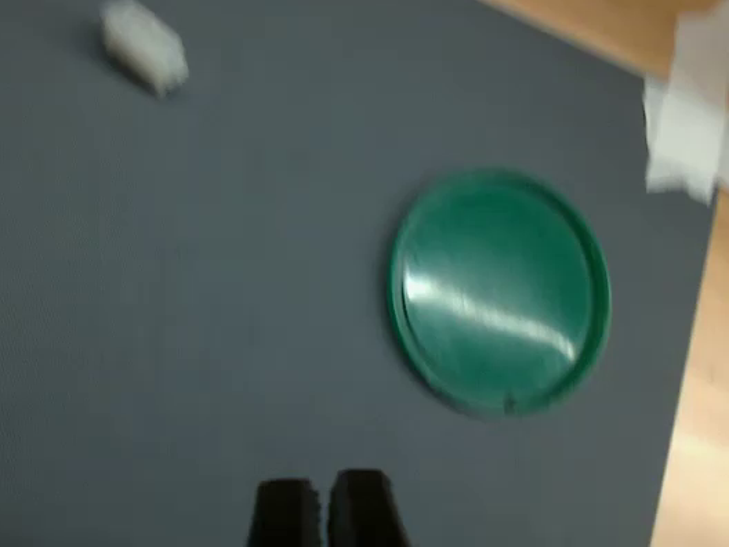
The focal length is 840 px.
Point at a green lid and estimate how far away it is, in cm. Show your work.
Location: (500, 278)
Edges: (499, 171), (499, 412)
Span in pixels = 412 − 171 = 241 px
Physical span ≈ 9.0 cm
Distance = focal length × physical span / span in pixels = 840 × 9.0 / 241 = 31.4 cm
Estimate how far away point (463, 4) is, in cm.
33.9
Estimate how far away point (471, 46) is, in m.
0.34
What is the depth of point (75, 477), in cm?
26.6
